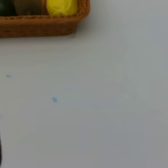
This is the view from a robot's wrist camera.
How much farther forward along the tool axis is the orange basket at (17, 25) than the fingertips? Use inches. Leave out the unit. 13.3
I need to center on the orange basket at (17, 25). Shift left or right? left
